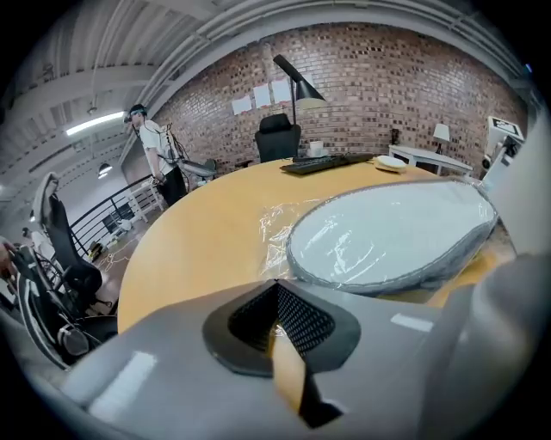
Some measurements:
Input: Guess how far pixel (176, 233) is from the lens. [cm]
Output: 23.6 cm
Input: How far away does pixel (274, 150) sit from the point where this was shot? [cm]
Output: 133.2 cm
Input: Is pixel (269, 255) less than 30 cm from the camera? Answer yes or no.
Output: yes
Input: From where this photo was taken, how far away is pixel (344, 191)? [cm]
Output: 25.9 cm
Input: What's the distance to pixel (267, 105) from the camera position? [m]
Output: 1.377 m
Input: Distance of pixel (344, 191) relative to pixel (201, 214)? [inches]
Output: 13.1 in
